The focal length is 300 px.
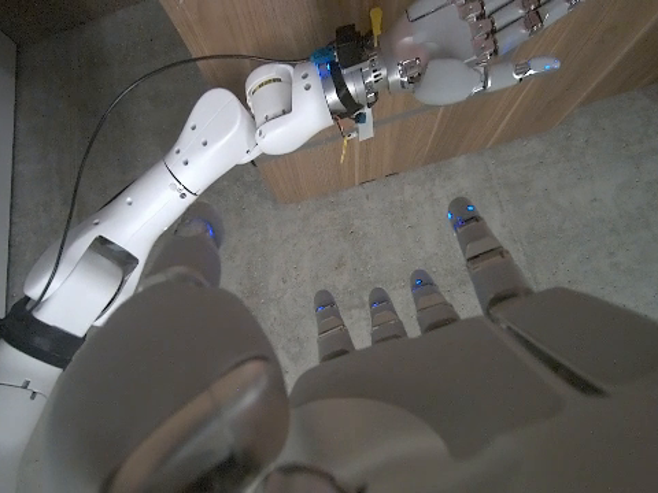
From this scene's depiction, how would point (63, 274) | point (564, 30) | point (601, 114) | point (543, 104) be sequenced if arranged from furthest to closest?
point (601, 114)
point (543, 104)
point (564, 30)
point (63, 274)

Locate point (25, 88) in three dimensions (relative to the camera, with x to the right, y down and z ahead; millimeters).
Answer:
(-1145, -547, 1088)

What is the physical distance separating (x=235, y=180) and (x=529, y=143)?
0.79 metres

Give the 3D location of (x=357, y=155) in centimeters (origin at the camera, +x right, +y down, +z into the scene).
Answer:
(6.1, -18.9, 70.7)

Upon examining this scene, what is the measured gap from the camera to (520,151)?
2.726 ft

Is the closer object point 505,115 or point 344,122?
point 344,122

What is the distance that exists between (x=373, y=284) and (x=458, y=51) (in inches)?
19.84

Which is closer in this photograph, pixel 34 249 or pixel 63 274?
pixel 63 274

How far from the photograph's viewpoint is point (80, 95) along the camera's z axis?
41.59 inches

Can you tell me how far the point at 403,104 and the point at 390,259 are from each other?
33.2 centimetres

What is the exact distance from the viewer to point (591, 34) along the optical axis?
0.56m

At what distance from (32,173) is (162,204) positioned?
1.03 metres

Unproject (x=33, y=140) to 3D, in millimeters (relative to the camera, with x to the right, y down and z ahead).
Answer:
(-1052, -347, 1022)

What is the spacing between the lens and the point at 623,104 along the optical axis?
2.756 ft

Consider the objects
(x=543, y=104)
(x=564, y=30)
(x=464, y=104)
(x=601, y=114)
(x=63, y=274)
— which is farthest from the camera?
(x=601, y=114)

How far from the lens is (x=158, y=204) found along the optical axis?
37.4 centimetres

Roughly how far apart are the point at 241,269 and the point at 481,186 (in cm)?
65.3

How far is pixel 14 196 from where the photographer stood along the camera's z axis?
0.97m

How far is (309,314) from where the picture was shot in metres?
0.76

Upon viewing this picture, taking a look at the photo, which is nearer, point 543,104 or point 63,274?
point 63,274

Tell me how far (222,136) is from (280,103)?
81mm

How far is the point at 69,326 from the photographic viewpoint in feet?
1.12

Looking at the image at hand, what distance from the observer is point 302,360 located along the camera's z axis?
0.73m
